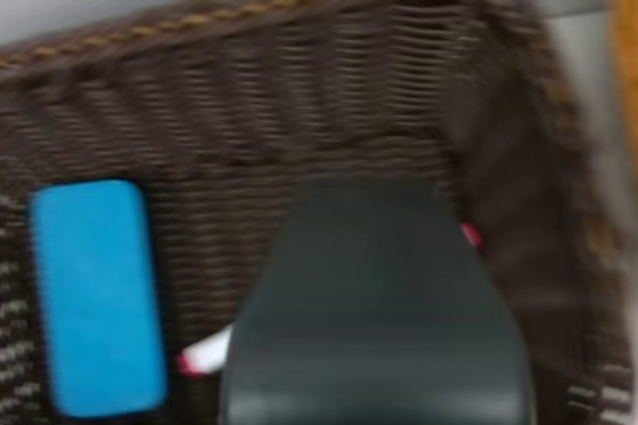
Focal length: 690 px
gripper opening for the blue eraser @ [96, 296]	6 cm
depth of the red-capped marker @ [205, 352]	33 cm
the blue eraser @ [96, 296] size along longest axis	11 cm
